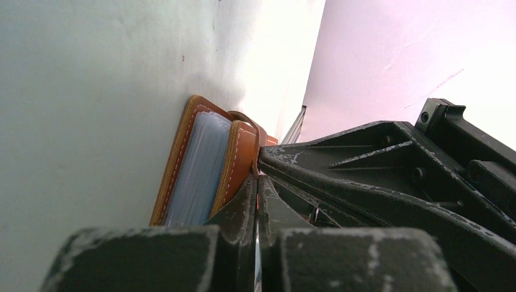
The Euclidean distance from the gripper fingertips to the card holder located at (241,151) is 42 mm.
